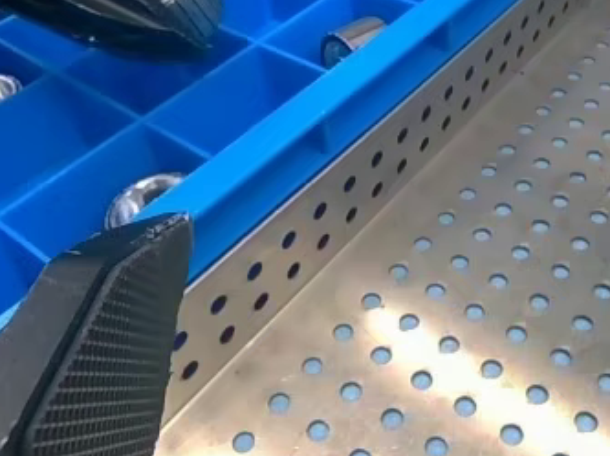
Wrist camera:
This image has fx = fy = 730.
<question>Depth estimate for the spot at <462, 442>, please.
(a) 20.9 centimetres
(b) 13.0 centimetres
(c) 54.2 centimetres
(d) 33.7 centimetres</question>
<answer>(a) 20.9 centimetres</answer>
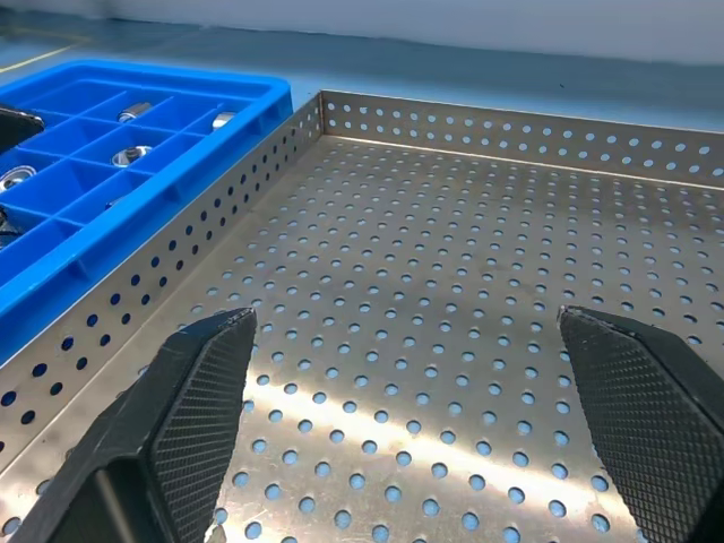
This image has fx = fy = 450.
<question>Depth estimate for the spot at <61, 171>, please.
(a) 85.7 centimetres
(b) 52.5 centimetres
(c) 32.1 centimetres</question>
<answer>(c) 32.1 centimetres</answer>
